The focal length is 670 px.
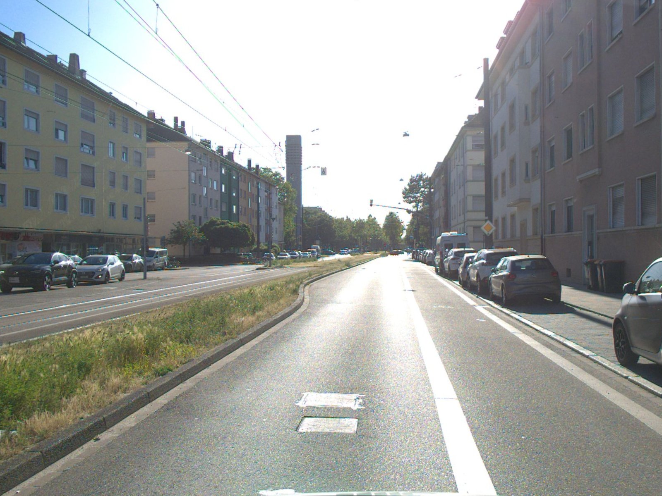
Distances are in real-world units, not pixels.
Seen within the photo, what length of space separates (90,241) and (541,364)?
185ft

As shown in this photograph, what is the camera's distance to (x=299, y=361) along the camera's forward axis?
30.5 ft

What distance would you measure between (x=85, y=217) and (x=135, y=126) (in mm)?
15428

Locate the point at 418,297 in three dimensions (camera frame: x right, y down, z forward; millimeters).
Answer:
(3018, 1639, 22893)

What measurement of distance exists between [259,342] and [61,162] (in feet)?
164

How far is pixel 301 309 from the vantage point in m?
17.2

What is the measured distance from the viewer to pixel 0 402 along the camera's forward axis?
546cm

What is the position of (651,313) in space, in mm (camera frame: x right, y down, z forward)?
(4082, 803, 8392)

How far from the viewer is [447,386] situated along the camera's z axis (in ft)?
25.3

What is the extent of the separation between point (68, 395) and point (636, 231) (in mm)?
19426

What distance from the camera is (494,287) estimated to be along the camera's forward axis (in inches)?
890

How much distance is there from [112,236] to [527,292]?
51.5 metres

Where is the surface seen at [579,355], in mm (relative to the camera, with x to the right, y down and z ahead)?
(3924, 1623, 10416)

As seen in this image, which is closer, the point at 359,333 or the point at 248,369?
the point at 248,369

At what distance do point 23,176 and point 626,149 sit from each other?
42.9m

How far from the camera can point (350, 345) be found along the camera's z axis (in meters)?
10.9

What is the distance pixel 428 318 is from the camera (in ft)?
52.5

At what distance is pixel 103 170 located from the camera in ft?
207

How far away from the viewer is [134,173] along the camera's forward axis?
232 feet

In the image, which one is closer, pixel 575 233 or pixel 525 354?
pixel 525 354

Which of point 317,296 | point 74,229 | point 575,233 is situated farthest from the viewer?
point 74,229

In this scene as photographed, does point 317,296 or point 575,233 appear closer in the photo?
point 317,296

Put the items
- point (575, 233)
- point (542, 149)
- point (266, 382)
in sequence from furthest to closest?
point (542, 149) → point (575, 233) → point (266, 382)
